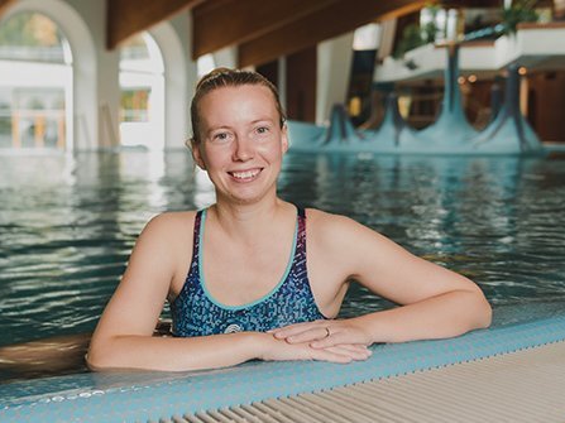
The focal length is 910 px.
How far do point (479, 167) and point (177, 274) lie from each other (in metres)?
12.1

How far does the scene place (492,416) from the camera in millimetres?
1509

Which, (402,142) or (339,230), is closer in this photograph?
(339,230)

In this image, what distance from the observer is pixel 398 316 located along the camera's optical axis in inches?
78.8

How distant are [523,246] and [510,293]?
1.30 metres

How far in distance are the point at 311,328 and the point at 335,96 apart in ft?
91.1

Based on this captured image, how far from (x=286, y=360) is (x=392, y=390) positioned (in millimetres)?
242

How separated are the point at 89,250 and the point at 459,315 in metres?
3.15

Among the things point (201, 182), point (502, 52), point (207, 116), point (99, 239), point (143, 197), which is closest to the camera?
point (207, 116)

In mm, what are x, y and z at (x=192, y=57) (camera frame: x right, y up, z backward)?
(-2480, 4264, -24945)

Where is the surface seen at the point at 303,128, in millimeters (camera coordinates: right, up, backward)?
(561, 2190, -23854)

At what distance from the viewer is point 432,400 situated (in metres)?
1.61

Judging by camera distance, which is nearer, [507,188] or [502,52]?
[507,188]

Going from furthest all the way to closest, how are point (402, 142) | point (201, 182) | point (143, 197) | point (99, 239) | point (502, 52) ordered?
point (502, 52)
point (402, 142)
point (201, 182)
point (143, 197)
point (99, 239)

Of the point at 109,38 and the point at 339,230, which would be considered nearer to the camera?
the point at 339,230

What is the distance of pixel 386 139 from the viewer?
21.5 metres

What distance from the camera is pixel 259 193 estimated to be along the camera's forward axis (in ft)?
6.35

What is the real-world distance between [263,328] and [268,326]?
0.01m

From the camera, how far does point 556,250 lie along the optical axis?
191 inches

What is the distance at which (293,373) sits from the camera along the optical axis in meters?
1.72

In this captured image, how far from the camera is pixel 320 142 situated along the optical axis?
23.2 metres

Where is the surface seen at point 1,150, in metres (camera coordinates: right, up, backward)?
(-6.65, 1.44, -21.13)

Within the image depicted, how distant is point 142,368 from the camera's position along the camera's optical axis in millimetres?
1843
